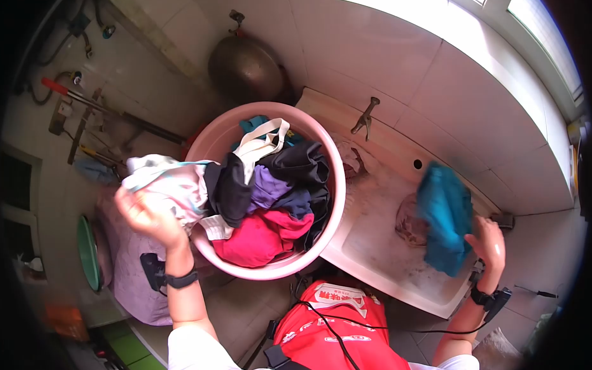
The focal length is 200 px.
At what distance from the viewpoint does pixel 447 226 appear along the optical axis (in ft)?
1.156

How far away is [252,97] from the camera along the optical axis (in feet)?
2.234

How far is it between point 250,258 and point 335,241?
12.16 inches

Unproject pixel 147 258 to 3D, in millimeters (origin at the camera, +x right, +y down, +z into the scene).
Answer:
(-252, 131, 243)

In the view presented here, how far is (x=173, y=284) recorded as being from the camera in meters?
0.251

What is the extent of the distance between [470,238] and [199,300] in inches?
23.36

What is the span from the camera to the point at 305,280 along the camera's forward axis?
856 mm

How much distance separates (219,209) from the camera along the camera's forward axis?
1.371ft

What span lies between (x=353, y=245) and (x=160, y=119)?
1066 millimetres

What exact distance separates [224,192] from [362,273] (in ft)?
1.647

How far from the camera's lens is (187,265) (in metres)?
0.264

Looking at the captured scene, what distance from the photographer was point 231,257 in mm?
422

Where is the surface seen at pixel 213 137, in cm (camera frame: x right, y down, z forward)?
(-24.0, -13.5, 51.7)

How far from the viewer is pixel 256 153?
1.458 ft

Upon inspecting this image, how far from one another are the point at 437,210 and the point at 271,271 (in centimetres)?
40.8

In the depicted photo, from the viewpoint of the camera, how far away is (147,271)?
240mm

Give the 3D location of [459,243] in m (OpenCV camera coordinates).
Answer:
(0.435, 0.166, 0.366)
